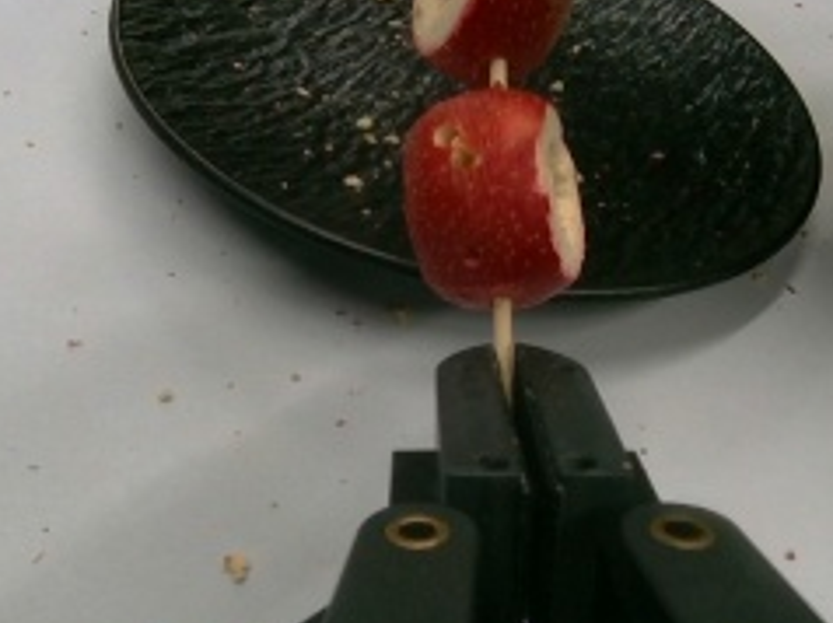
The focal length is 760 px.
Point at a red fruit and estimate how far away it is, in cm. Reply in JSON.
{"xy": [484, 162], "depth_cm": 9.0}
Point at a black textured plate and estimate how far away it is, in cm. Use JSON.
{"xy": [281, 82], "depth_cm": 21.3}
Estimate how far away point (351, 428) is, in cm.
16.0
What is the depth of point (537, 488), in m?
0.08
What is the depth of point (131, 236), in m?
0.18
